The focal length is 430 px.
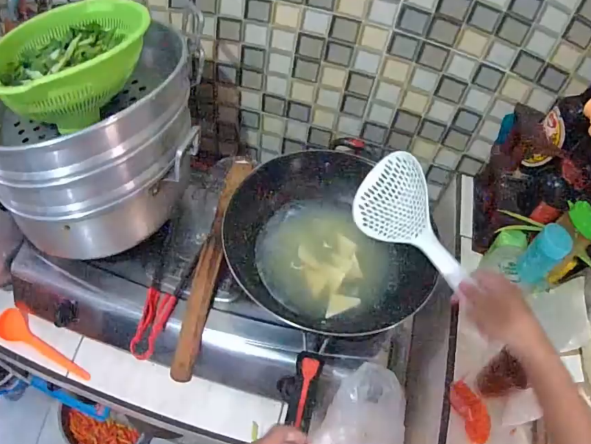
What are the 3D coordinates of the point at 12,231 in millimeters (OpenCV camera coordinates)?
(-543, 0, 682)

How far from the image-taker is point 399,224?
57.5cm

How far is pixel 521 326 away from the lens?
353 mm

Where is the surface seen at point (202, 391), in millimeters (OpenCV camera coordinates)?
(-162, 282, 665)

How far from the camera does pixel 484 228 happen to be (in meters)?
0.741

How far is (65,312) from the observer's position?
2.239 feet

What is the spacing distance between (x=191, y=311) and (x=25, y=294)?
0.365m

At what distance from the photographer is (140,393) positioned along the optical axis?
67.6cm

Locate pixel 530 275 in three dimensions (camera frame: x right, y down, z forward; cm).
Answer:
(33.6, 7.0, 53.8)

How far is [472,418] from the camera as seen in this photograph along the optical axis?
0.505 metres

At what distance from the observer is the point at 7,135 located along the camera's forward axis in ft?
1.751

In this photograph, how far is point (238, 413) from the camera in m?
0.663

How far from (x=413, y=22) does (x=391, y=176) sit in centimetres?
25.6

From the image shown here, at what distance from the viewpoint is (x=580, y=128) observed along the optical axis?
0.538m
